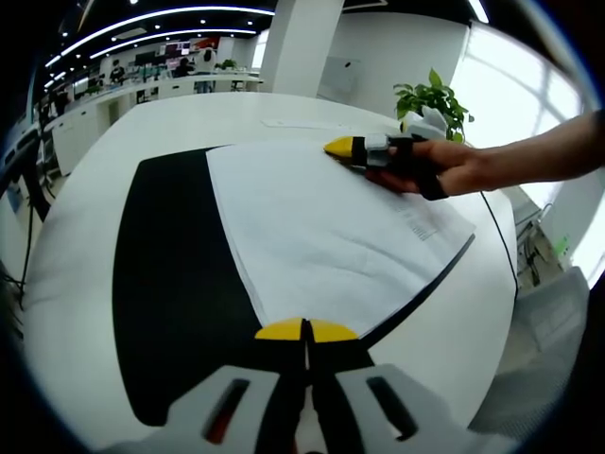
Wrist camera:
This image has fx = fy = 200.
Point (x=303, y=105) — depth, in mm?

Looks like 698 mm.

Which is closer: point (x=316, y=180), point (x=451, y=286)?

Point (x=451, y=286) is nearer.

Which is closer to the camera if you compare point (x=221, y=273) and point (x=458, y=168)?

Going with point (x=221, y=273).

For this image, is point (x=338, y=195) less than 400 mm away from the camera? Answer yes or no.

yes

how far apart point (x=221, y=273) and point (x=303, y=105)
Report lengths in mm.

About 772 mm.

